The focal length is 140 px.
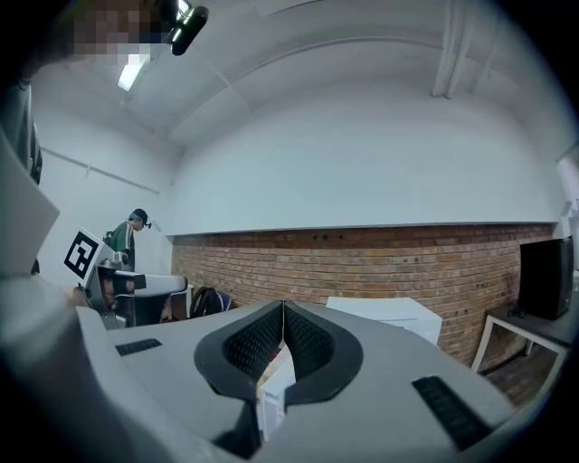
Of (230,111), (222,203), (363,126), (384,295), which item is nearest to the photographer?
(384,295)

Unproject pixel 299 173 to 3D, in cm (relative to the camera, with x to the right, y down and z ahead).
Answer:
(9.4, -45.7, 102.9)

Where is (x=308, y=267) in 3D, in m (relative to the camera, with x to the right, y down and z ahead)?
(0.153, 0.276, 1.015)

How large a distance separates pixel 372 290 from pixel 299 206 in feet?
2.575

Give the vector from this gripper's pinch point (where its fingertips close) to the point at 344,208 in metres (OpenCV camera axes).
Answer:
(0.380, -0.203, 0.757)

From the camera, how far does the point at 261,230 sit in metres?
1.086

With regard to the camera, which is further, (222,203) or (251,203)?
(222,203)

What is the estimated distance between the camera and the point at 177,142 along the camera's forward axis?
1818 mm

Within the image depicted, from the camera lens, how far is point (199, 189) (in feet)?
4.951

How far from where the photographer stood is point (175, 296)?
1.562m

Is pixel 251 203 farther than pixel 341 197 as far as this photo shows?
Yes

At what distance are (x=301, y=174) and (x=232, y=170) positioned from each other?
2.616ft

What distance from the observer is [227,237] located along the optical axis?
4.524 feet

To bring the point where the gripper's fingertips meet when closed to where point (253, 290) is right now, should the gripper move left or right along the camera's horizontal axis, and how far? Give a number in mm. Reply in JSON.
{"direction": "left", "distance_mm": 299}

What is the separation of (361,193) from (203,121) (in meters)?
2.379

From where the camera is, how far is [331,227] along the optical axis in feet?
2.910

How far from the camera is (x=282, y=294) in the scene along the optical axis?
3.437 feet

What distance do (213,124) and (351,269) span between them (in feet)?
8.536

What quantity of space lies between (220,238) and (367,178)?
1491 millimetres

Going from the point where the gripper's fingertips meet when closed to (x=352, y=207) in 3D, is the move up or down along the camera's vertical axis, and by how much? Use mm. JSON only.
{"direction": "up", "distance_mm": 208}

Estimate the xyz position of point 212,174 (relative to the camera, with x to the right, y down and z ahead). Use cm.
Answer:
(-91.1, -67.6, 145.9)

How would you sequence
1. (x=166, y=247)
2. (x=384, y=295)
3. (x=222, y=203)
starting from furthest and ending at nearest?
(x=166, y=247) → (x=222, y=203) → (x=384, y=295)

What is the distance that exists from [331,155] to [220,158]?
4.290 feet

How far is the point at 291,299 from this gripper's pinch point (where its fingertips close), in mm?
1028

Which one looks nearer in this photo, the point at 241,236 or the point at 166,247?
the point at 241,236

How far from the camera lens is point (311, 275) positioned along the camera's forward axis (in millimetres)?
992

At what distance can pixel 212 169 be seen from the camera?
1.486m
